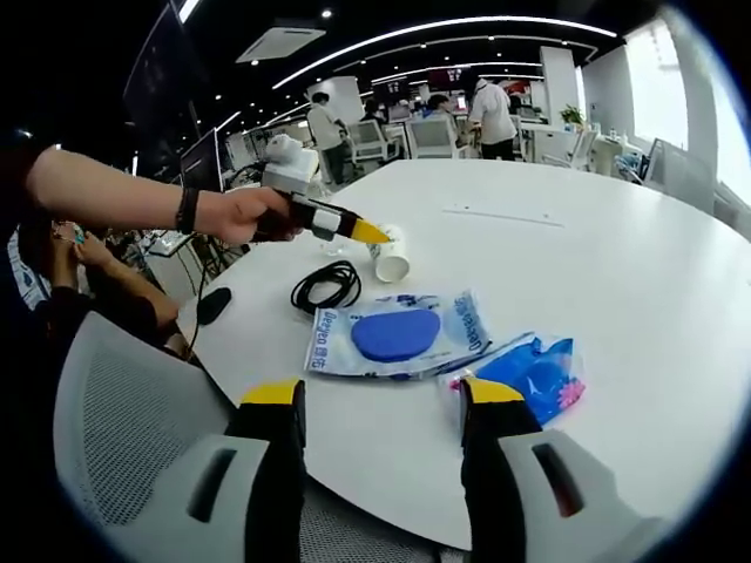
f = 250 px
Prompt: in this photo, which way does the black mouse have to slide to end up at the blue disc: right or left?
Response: Right.

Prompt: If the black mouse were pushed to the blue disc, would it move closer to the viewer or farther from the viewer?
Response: Closer.

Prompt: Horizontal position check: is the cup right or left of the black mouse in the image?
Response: Right.

